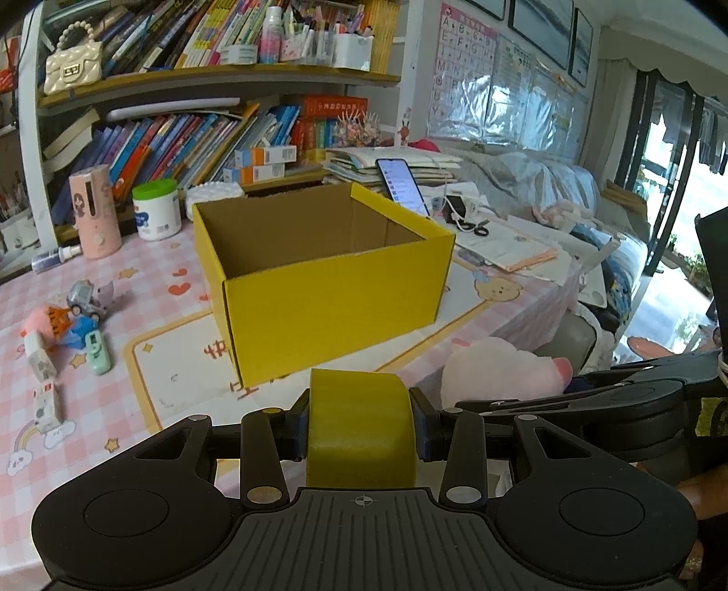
* **distance camera to the white jar at (157, 209):** 50.7 cm
* **sensor-to-point at (616, 98) distance:** 224.1 cm
* **real distance the open yellow cardboard box at (337, 300) to the point at (163, 142):** 62.3 cm
* **closest to lens, the pink cylinder at (96, 212) or the open yellow cardboard box at (337, 300):** the open yellow cardboard box
* **the point at (469, 73) compared to the point at (163, 190), nearer:** the point at (163, 190)
* **camera depth of the point at (437, 227):** 36.1 cm
* **the point at (84, 385) distance from lens:** 26.4 cm
